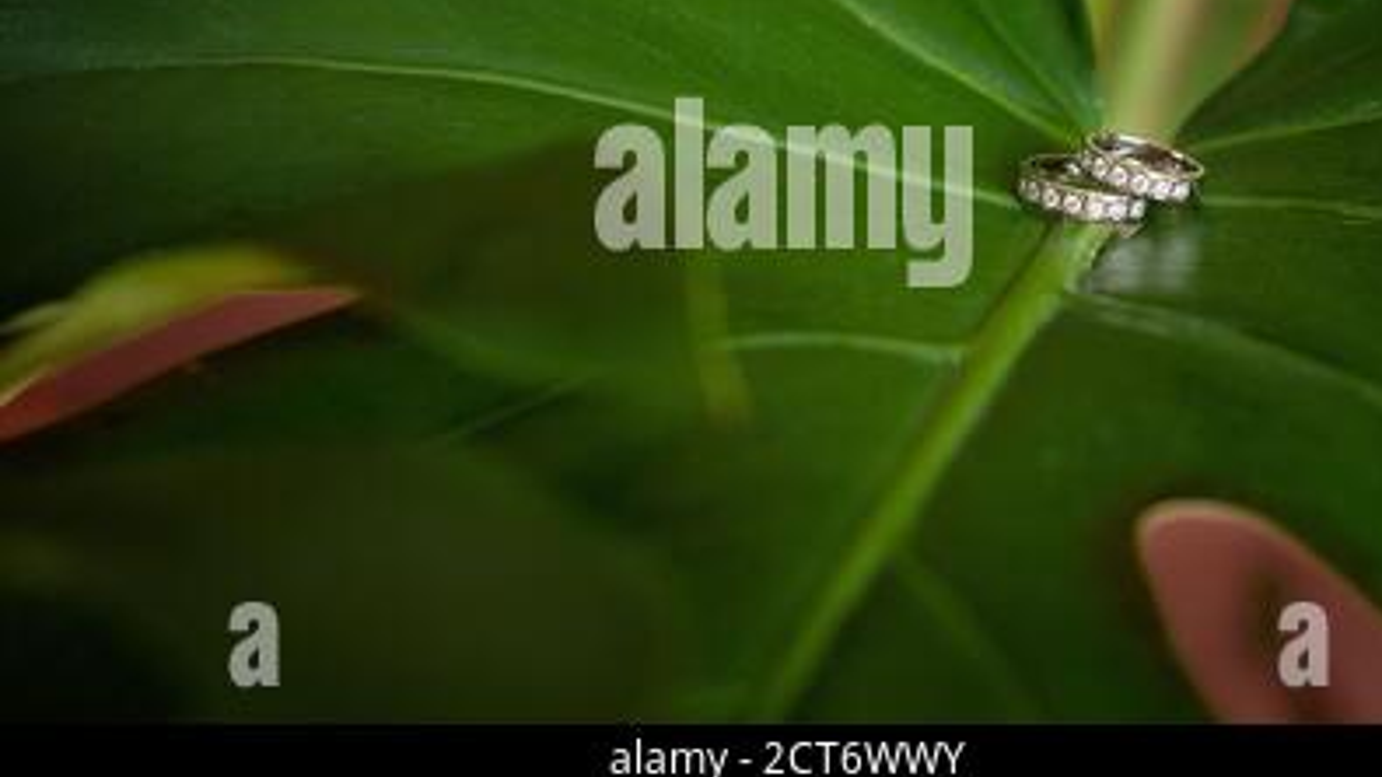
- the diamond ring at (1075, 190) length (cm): 2.0
